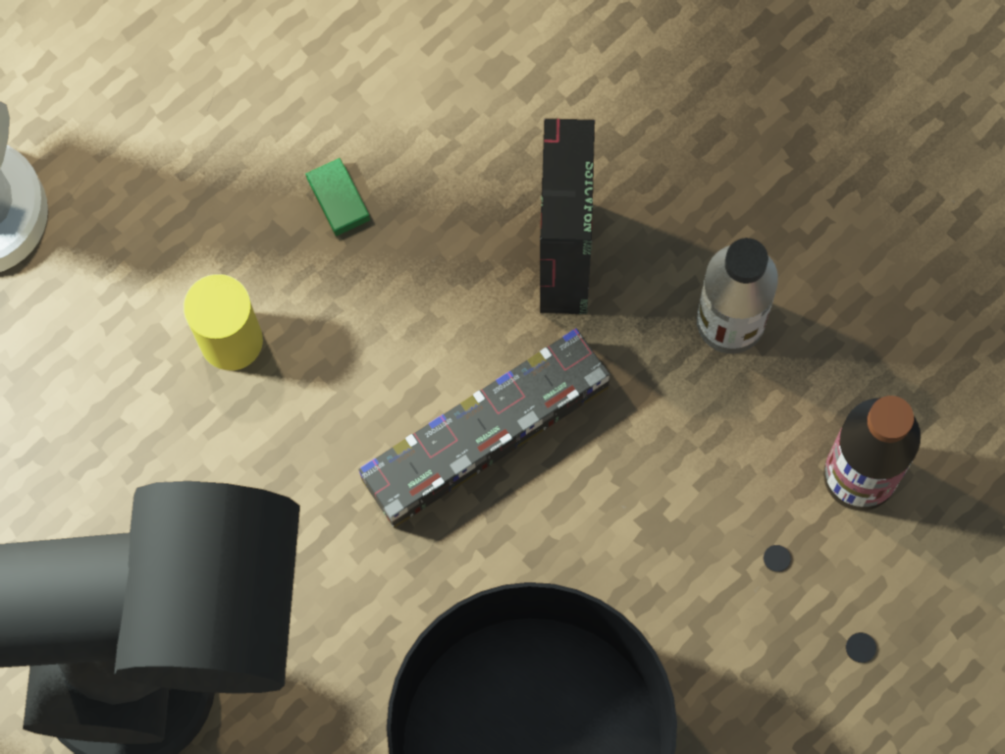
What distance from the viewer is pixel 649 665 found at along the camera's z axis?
5.758 feet

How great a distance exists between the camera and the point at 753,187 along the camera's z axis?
6.333 ft

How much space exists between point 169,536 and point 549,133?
0.50 m

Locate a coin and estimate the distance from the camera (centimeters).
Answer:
(776, 558), 184.9 centimeters

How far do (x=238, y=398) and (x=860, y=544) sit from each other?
1.580 feet

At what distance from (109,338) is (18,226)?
0.11 metres

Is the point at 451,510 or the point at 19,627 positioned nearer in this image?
the point at 19,627

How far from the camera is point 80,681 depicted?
1.64 metres

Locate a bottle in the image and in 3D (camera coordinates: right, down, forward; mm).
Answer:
[737,296], at (168, -57, 1779)

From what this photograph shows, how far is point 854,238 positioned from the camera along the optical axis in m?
1.92

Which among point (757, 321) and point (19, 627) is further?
point (757, 321)

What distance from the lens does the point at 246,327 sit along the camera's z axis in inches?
71.92

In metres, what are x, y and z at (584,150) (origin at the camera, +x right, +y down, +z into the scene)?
(0.058, -0.160, 1.752)

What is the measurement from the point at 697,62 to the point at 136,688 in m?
0.70

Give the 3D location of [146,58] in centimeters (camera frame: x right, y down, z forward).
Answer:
(-28.2, -25.2, 196.6)

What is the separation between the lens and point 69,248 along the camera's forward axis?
1.93 m

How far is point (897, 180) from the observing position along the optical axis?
193.0 cm

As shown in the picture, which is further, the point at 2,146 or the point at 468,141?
the point at 468,141

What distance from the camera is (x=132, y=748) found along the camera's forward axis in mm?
1785
